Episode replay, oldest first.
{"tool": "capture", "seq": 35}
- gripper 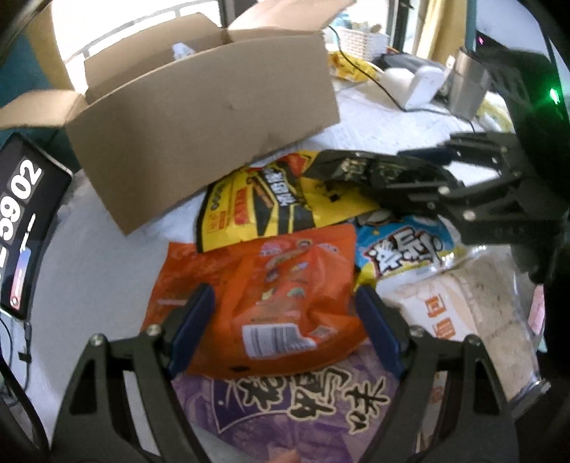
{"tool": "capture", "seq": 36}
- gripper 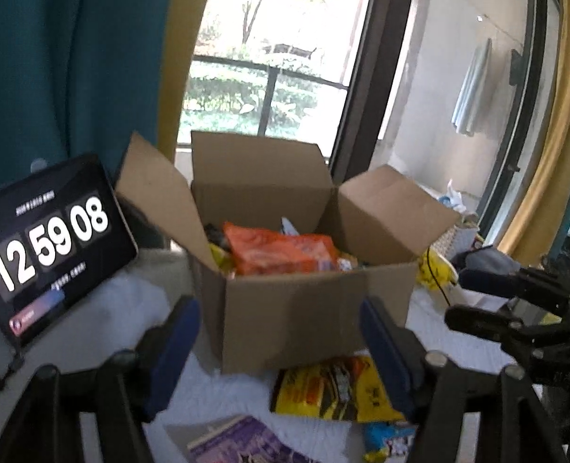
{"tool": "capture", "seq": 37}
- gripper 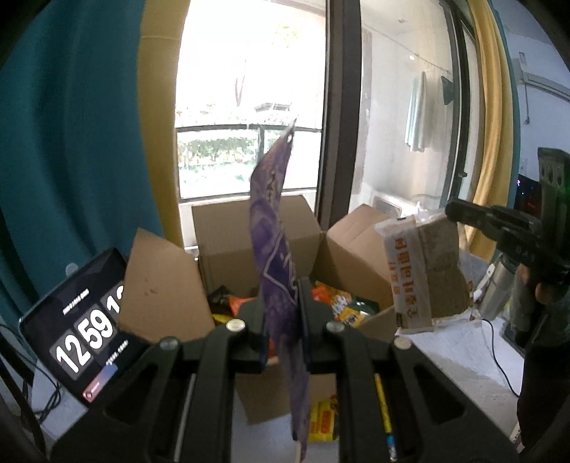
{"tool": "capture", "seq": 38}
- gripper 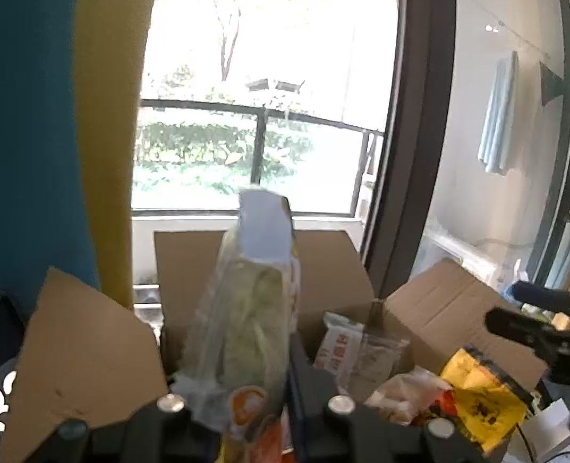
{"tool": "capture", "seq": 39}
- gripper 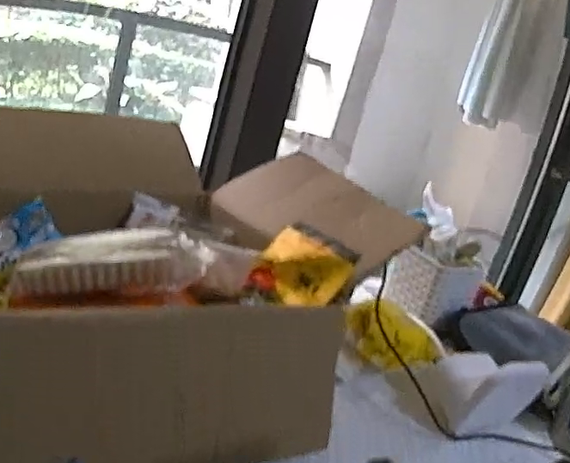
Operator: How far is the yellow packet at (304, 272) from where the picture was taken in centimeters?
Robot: The estimated depth of the yellow packet at (304, 272) from the camera is 41.8 cm.
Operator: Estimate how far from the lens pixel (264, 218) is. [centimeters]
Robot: The camera is separated from pixel (264, 218) by 50.6 cm.
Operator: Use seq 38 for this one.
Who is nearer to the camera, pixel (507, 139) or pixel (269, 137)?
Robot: Of pixel (507, 139) and pixel (269, 137), the lower depth value goes to pixel (507, 139).
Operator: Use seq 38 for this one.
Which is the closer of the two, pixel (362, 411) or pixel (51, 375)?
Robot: Comparing pixel (362, 411) with pixel (51, 375), the nearer to the camera is pixel (362, 411).
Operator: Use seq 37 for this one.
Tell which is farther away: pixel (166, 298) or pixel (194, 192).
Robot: Between pixel (166, 298) and pixel (194, 192), the more distant from the lens is pixel (194, 192).
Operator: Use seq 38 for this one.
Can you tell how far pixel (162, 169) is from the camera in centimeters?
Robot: Pixel (162, 169) is at a depth of 163.5 cm.
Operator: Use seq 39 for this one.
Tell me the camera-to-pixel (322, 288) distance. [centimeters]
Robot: The camera is separated from pixel (322, 288) by 39.8 cm.
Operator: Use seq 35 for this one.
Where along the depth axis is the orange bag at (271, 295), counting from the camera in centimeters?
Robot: The depth of the orange bag at (271, 295) is 10.6 cm.
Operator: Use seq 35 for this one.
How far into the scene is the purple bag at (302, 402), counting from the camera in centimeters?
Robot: Along the camera's viewing axis, the purple bag at (302, 402) is 8.3 cm out.
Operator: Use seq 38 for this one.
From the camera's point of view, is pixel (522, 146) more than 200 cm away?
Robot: No
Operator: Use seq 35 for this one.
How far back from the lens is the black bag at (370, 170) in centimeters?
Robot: Seen from the camera, the black bag at (370, 170) lies at a depth of 15.1 cm.
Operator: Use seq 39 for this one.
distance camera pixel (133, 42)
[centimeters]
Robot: The estimated depth of pixel (133, 42) from the camera is 192.6 cm.
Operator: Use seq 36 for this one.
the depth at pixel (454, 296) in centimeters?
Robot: The z-distance from the camera to pixel (454, 296) is 46.5 cm.
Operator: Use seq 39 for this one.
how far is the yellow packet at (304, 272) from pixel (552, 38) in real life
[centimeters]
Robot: The real-world distance between pixel (552, 38) and the yellow packet at (304, 272) is approximately 177.7 cm.
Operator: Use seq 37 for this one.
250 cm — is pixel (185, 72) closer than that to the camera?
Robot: Yes
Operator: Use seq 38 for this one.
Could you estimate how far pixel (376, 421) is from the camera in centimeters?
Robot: Pixel (376, 421) is at a depth of 6.9 cm.
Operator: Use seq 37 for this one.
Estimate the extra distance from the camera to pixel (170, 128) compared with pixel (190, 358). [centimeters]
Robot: Seen from the camera, pixel (170, 128) lies further off than pixel (190, 358) by about 20.0 cm.
